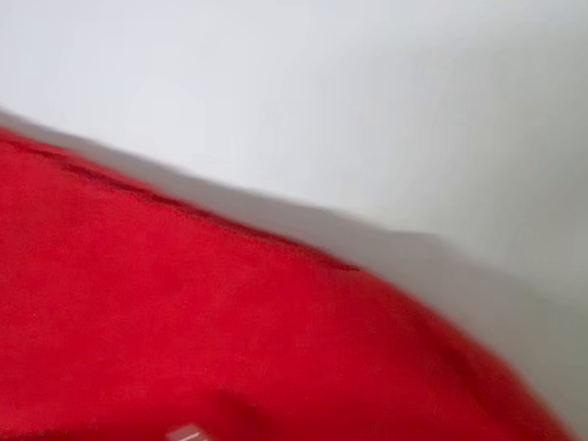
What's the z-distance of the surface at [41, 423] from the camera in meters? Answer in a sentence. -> That's 0.206 metres.
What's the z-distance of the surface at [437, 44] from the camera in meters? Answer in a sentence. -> That's 0.187 metres.
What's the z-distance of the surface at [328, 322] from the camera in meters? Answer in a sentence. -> That's 0.168 metres.
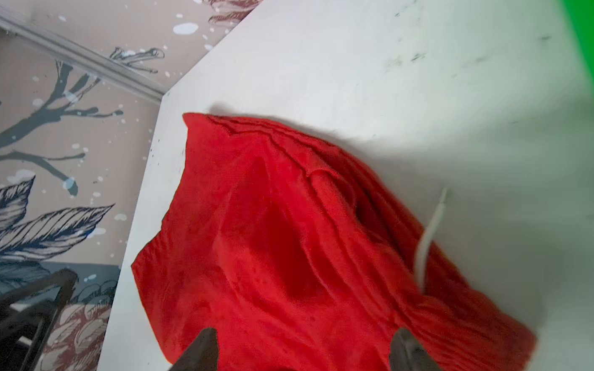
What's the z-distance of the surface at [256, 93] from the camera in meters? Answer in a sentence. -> That's 0.422 metres.
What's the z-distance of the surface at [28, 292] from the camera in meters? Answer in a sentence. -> That's 0.291 metres.
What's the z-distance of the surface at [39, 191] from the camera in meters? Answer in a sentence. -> That's 0.654 metres.
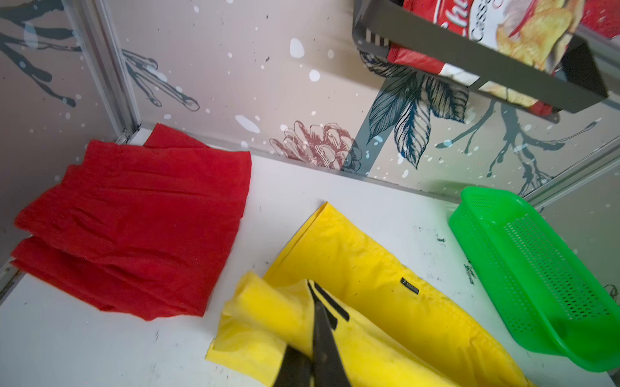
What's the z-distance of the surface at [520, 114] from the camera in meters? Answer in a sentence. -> That's 0.534 metres.
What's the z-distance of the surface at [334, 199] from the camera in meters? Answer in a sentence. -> That's 0.549 metres.
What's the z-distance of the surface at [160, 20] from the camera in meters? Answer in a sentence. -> That's 0.395 metres.
